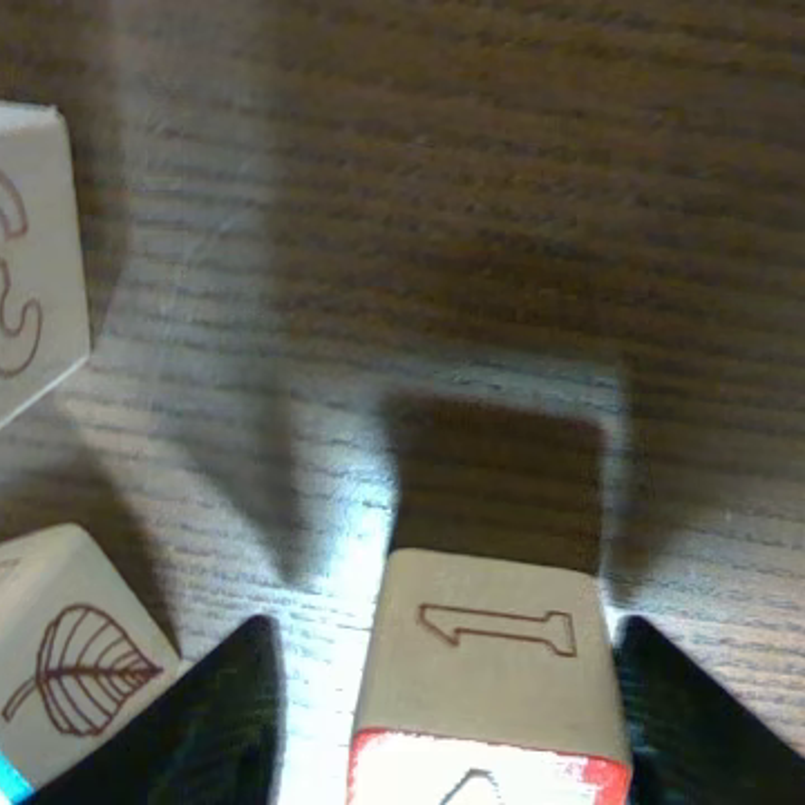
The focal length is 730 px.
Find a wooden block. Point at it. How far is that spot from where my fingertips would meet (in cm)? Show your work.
Where the fingertips would meet: pixel (432, 660), depth ≈ 9.5 cm
Wooden block: pixel (490, 707), depth ≈ 7.7 cm
Forward = object depth − fingertip depth = 7.7 − 9.5 = -1.8 cm
Right of the fingertips ≈ 0.6 cm
Down from the fingertips ≈ -0.1 cm
Distance = √(forward² + right² + down²) = √((-1.8)² + 0.6² + (-0.1)²) = 1.9 cm
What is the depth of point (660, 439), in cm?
9.0
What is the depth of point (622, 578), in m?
0.099
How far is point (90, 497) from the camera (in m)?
0.099
